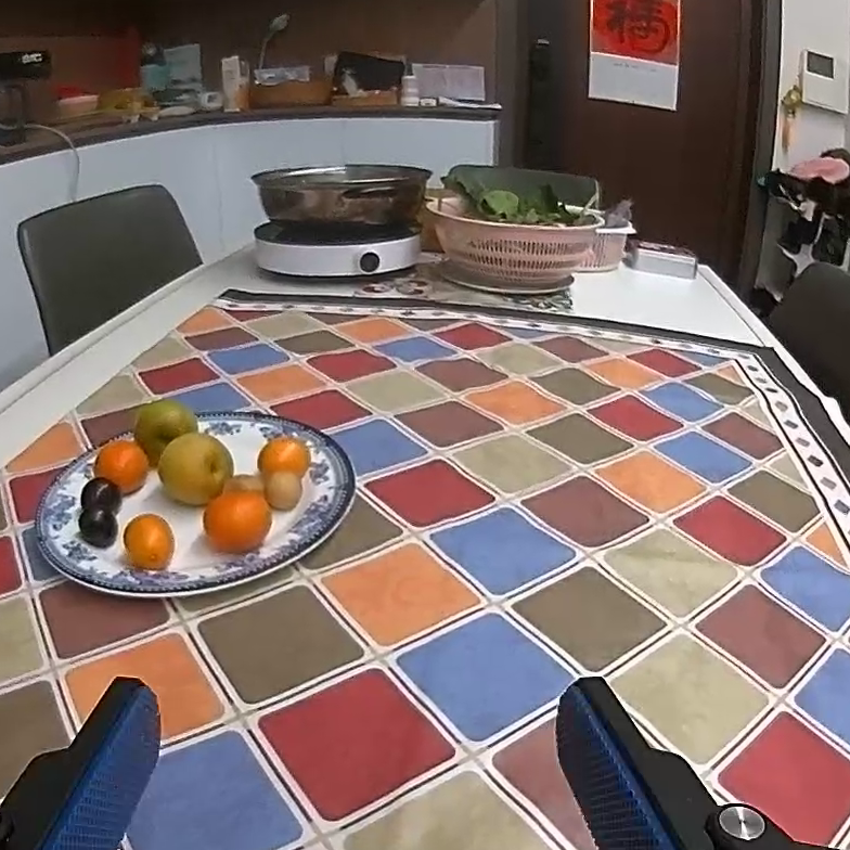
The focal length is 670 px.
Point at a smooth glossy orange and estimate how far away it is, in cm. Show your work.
Location: (236, 523)
Edge pixels: (203, 522), (271, 522)
Span in pixels = 271 − 203 = 68 px
True span ≈ 4.0 cm
Distance from the camera = focal length × true span ÷ span in pixels = 670 × 4.0 ÷ 68 = 39.4 cm
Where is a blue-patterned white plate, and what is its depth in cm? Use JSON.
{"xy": [200, 567], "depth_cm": 37.7}
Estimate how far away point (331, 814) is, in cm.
25.4
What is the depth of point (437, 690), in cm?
30.9
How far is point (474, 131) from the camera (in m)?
1.739
